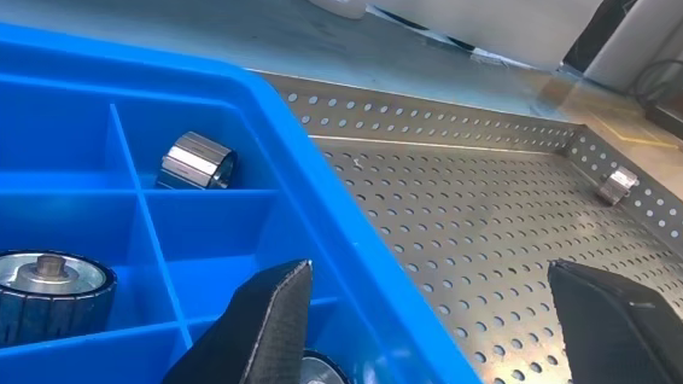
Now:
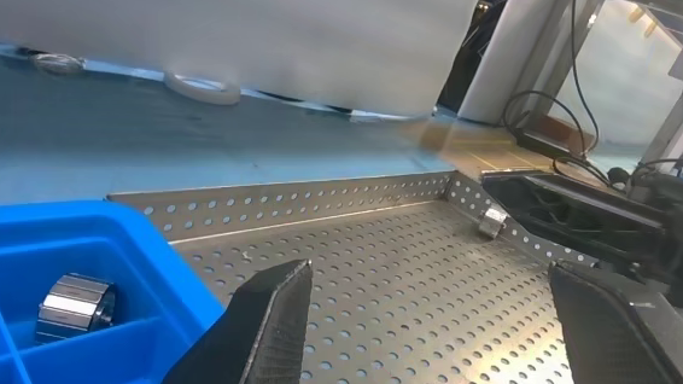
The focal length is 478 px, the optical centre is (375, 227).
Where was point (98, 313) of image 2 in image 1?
[215, 177]
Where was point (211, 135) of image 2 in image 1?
[333, 44]
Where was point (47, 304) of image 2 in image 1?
[172, 155]
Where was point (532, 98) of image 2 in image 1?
[674, 68]
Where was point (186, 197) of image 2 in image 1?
[309, 88]
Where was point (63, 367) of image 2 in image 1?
[180, 218]
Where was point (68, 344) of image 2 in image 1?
[188, 195]
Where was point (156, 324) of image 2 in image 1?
[273, 197]
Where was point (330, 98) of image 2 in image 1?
[455, 31]
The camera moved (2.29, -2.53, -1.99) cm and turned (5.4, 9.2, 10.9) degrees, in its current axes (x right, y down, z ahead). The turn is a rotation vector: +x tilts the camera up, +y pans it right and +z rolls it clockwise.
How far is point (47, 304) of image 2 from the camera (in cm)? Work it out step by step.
Match in image 1: (172, 155)
Lens distortion: small
Without the rotation = (172, 155) rotated by (-5.4, -9.2, -10.9) degrees = (69, 247)
Parallax in y = 247 - 304 = -57 px
Pixels from centre = 247 - 227 = 20 px
Depth = (focal length × move down - pixels from centre × move ahead) / parallax = (478 × (-2.53) - 20 × (-1.99)) / (-57) = (-1209.34 - (-39.8)) / (-57) = -1169.54 / (-57) = 20.5 cm
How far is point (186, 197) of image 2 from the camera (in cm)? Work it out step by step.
Match in image 1: (309, 88)
Lens distortion: small
Without the rotation = (309, 88) rotated by (-5.4, -9.2, -10.9) degrees = (209, 154)
Parallax in y = 154 - 197 = -43 px
Pixels from centre = 154 - 227 = -73 px
Depth = (focal length × move down - pixels from centre × move ahead) / parallax = (478 × (-2.53) - (-73) × (-1.99)) / (-43) = (-1209.34 - 145.27) / (-43) = -1354.61 / (-43) = 31.5 cm
